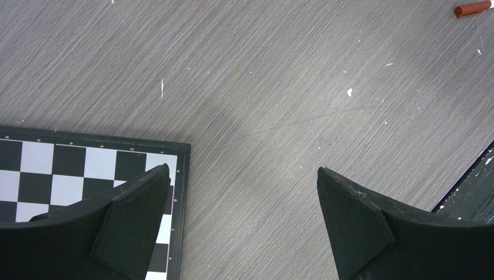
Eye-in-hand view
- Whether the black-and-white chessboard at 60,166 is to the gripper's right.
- no
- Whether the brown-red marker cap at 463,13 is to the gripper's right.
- yes
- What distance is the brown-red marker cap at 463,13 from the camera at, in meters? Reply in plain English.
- The camera depth at the brown-red marker cap at 463,13 is 0.325 meters.
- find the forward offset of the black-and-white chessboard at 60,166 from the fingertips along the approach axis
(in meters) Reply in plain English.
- Measured along the approach axis, the fingertips are short of the black-and-white chessboard at 60,166 by 0.083 meters.
